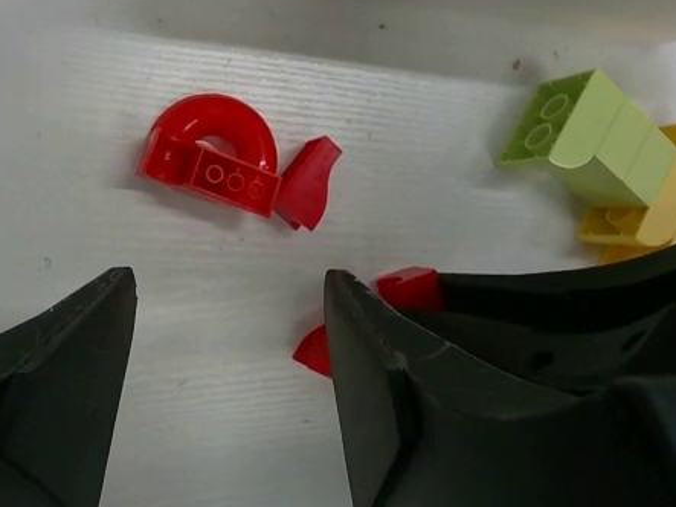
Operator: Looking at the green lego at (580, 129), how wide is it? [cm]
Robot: Roughly 6.4cm.
